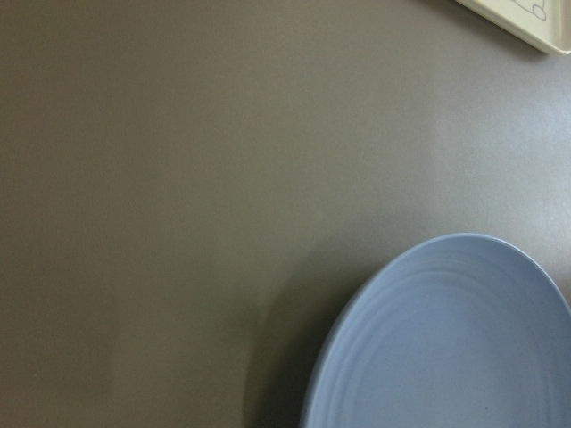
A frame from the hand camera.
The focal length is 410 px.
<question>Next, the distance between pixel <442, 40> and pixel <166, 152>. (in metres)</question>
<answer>0.215</answer>
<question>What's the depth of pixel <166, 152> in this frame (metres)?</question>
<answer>0.195</answer>
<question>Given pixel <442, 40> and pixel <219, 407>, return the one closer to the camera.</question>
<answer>pixel <219, 407></answer>
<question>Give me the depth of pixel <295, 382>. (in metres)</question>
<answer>0.210</answer>
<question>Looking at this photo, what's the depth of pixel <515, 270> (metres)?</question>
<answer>0.263</answer>
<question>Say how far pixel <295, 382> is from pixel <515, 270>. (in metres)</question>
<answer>0.158</answer>
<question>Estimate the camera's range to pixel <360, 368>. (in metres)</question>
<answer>0.223</answer>
